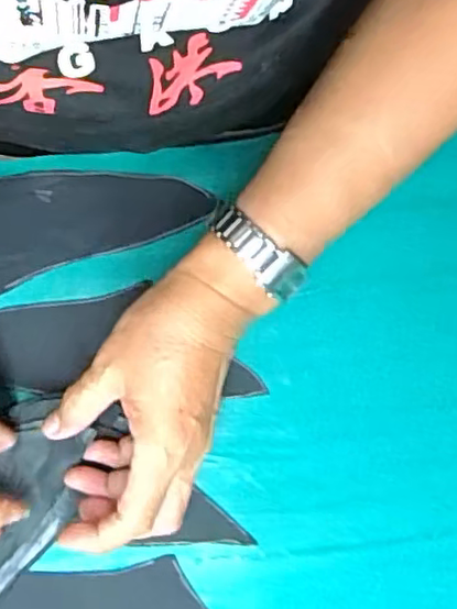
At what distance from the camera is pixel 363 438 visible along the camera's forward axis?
447 millimetres

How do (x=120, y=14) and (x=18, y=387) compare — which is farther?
(x=18, y=387)

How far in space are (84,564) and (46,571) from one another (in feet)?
0.070

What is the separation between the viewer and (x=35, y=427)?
382 millimetres

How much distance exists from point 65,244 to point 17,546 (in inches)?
7.00

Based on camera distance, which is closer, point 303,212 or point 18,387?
point 303,212

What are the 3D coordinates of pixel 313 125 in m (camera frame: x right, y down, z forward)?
(0.039, -0.085, 0.331)

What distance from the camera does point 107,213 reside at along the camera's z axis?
0.447 metres

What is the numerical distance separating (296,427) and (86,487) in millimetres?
132

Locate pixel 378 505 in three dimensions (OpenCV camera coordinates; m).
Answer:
(0.086, 0.116, 0.437)

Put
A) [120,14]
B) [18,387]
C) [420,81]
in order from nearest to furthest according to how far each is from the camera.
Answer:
[120,14] < [420,81] < [18,387]

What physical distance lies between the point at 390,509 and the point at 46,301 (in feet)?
0.784

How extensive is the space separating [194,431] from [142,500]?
0.132 feet

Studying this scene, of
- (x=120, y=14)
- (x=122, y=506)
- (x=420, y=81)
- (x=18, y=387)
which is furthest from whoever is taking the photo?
(x=18, y=387)

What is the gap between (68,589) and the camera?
0.403 metres

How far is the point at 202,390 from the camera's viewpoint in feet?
1.128

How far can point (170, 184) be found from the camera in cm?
44.9

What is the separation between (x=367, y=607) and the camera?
42.3 cm

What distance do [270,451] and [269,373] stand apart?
45mm

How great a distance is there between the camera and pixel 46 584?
1.321 feet

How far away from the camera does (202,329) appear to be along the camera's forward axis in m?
0.338

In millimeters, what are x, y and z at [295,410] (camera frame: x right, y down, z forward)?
(39, 62, 438)
